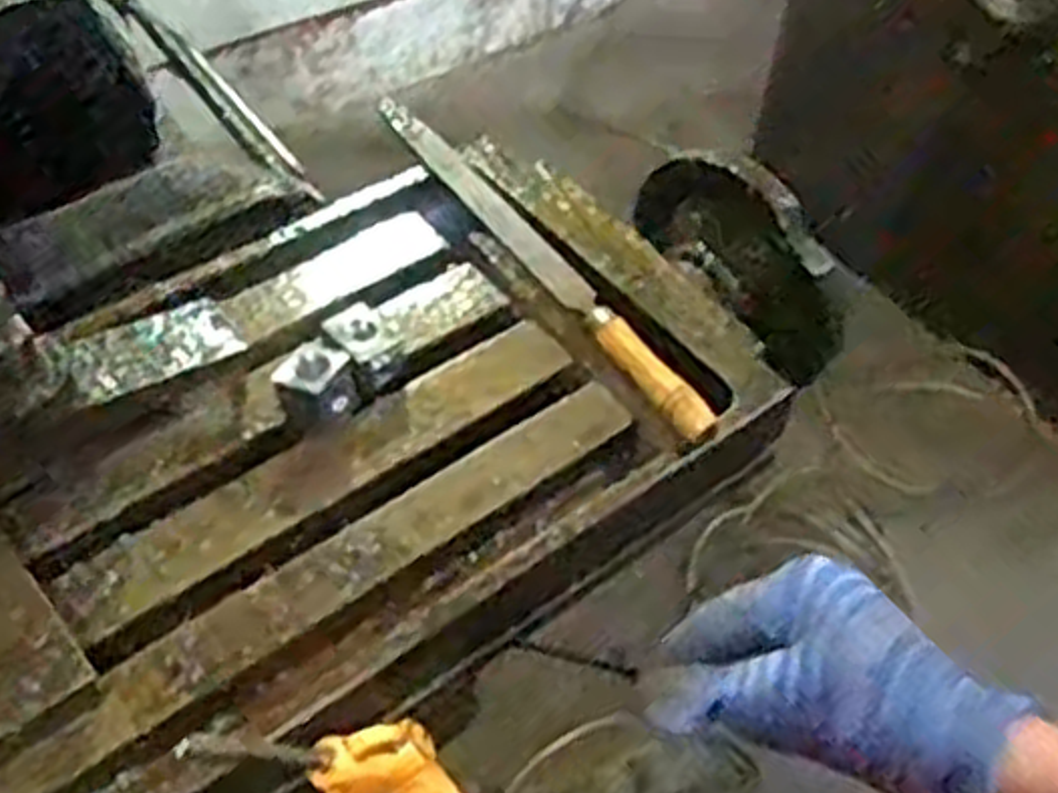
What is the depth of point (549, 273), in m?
0.682
